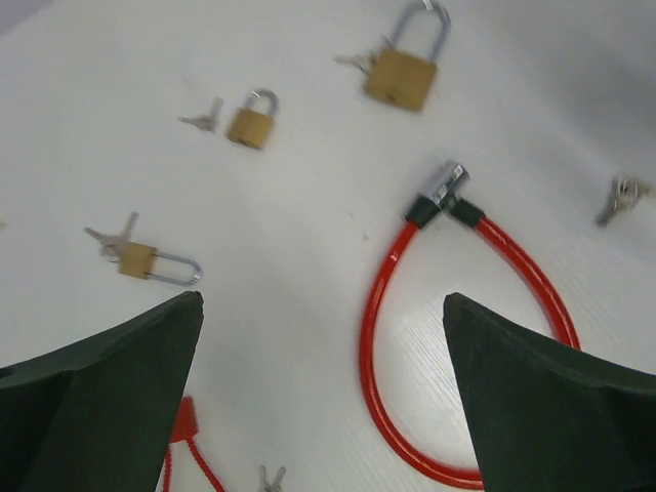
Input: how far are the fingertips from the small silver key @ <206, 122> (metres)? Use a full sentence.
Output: Measured from the fingertips, the small silver key @ <206, 122> is 0.301 m away.
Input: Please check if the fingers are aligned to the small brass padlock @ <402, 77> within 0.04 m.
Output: No
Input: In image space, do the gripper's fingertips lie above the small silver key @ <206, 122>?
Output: No.
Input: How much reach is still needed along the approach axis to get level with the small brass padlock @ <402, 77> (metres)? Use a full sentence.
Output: Ignoring sideways offset, the small brass padlock @ <402, 77> is ahead of the fingertips along the gripper's axis by 0.267 m.
